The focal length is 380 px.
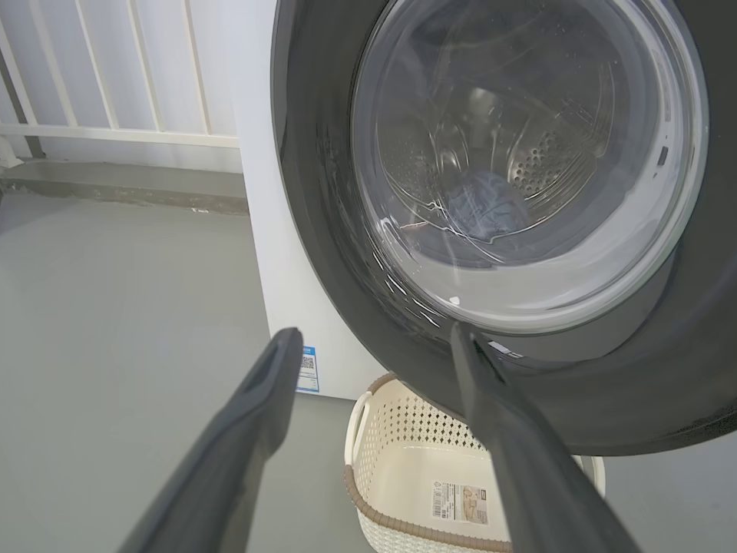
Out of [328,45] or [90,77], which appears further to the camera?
[90,77]

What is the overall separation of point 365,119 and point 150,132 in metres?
1.108

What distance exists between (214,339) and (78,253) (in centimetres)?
62.4

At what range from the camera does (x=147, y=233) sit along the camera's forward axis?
1.211 m

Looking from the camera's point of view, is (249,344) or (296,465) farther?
(249,344)

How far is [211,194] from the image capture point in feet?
3.982

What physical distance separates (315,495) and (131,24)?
1.276 meters

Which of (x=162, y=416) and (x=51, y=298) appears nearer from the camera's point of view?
(x=162, y=416)

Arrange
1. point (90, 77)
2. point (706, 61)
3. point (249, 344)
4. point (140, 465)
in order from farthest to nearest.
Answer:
point (90, 77) → point (249, 344) → point (140, 465) → point (706, 61)

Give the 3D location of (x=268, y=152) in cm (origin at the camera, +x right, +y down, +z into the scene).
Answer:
(-11.6, -14.3, 43.5)

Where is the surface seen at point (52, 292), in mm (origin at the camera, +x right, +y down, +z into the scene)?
(-774, 39, 933)

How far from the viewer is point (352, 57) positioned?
1.198ft

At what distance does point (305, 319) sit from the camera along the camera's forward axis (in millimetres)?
569

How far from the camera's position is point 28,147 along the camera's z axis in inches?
54.43

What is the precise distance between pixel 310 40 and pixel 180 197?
42.75 inches

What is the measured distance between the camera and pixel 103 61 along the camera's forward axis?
3.682ft

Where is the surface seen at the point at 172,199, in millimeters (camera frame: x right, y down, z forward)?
(-666, -261, 1289)

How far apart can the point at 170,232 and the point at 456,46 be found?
110.8 centimetres

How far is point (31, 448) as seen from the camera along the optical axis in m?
0.588

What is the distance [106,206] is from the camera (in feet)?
4.566

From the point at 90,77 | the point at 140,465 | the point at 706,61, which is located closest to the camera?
the point at 706,61

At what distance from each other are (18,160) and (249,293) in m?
1.211

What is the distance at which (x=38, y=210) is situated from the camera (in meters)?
1.377
